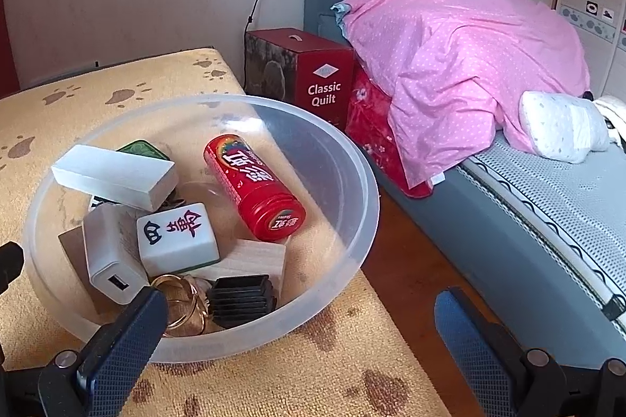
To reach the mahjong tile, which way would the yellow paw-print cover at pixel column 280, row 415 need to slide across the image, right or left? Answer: left
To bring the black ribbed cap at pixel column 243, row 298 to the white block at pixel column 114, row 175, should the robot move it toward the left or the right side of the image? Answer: left
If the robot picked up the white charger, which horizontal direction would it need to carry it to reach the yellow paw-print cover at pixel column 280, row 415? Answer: right
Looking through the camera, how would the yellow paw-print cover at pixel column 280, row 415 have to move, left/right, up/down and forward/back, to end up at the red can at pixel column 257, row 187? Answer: 0.017 m left, then 0.101 m up, then 0.069 m forward
